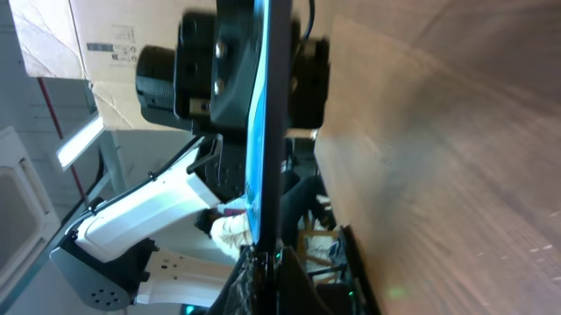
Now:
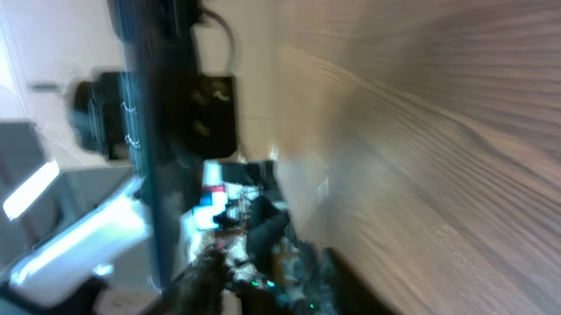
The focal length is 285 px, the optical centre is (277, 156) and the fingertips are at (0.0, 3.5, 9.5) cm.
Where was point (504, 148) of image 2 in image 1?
out of view
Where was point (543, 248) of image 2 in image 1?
out of view
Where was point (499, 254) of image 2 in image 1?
out of view
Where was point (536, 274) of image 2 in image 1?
out of view
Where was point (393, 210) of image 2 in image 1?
[465, 213]
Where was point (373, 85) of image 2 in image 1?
[458, 70]
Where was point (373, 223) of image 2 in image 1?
[436, 222]
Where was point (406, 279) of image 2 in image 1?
[470, 286]
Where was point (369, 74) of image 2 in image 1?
[454, 59]
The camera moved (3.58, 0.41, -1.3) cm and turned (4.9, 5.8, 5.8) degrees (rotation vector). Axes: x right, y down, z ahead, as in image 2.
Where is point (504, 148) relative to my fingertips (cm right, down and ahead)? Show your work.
Match in image 1: out of view, so can't triangulate
Estimated depth ≈ 16.9 cm
Right of the camera = (x - centre x) · depth / focal length = (504 - 277) · 16.9 / 285 = 13.5 cm
Down from the camera = (y - centre y) · depth / focal length = (148 - 156) · 16.9 / 285 = -0.5 cm
Offset = (right, down, depth) - fingertips = (13.5, -0.5, 16.9) - (0.0, 3.5, 9.5) = (13.5, -4.0, 7.4) cm
Between the fingers? no
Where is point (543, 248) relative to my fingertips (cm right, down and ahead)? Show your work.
Match in image 1: out of view, so can't triangulate
Estimated depth ≈ 15.3 cm
Right of the camera = (x - centre x) · depth / focal length = (543 - 277) · 15.3 / 285 = 14.3 cm
Down from the camera = (y - centre y) · depth / focal length = (248 - 156) · 15.3 / 285 = 4.9 cm
Offset = (right, down, depth) - fingertips = (14.3, 4.9, 15.3) - (0.0, 3.5, 9.5) = (14.3, 1.4, 5.8) cm
Between the fingers? no
